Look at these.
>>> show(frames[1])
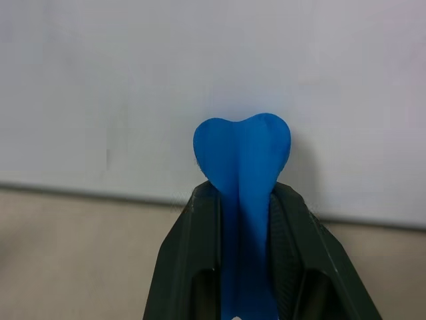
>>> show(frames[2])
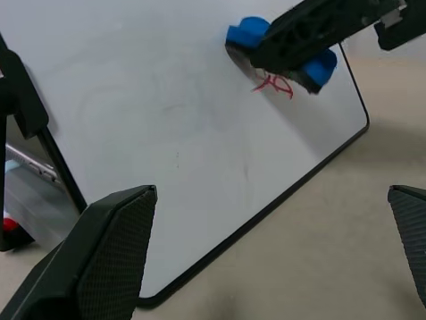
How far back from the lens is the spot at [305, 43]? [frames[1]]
Around 8.8 cm.
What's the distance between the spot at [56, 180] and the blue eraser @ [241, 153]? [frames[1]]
Estimated: 11.0 cm.
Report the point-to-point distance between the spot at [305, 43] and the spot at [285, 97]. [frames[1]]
Roughly 2.0 cm in a straight line.
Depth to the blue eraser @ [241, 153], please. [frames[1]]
Roughly 8.8 cm from the viewpoint.
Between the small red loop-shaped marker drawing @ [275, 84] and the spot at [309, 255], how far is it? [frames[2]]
Straight line: 12.7 cm.
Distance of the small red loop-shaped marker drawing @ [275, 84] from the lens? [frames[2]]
Maybe 25.3 cm.
